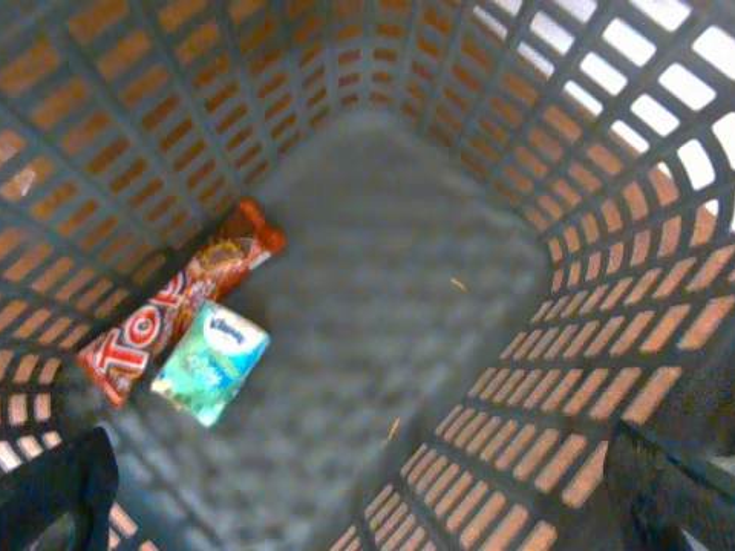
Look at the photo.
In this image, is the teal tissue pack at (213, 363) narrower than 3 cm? No.
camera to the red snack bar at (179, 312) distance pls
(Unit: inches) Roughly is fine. 15 in.
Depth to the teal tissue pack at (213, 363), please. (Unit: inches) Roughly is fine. 14 in.
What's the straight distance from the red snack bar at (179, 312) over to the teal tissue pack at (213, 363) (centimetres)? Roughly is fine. 5 cm.
